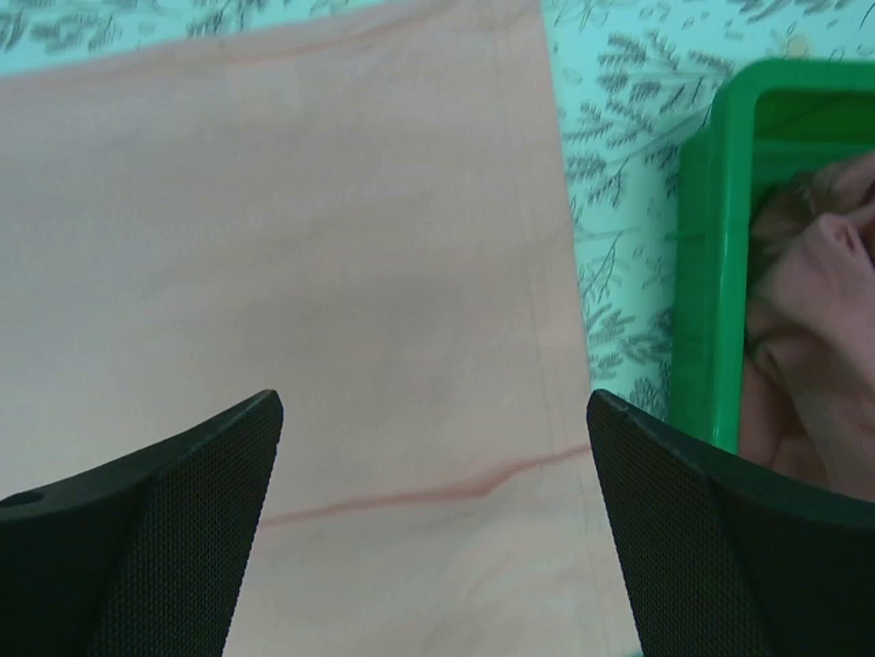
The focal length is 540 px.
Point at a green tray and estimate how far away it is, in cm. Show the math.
Pixel: (785, 117)
Endpoints: (671, 383), (817, 62)
Size in the image = sqrt((817 - 671)^2 + (383 - 62)^2) = 353 px
True size ≈ 14.6 cm
Distance = focal length * true size / size in the image = 540 * 14.6 / 353 = 22.3 cm
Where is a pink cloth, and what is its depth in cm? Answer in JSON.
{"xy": [810, 362], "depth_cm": 20.5}
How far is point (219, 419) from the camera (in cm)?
11.9
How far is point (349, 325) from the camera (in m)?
0.257
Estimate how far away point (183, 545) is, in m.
0.093
